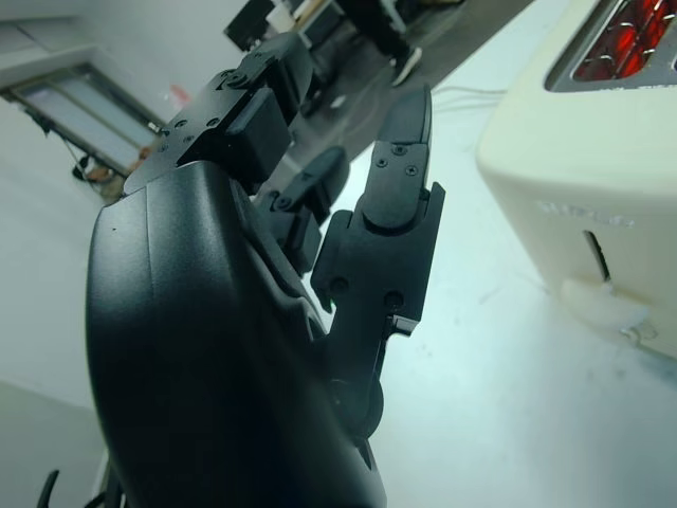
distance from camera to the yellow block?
Can't see any yellow block.
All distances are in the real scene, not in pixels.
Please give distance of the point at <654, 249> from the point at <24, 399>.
About 2676 mm.
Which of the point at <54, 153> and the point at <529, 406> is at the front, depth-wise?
The point at <529, 406>.
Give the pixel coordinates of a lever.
<603, 307>
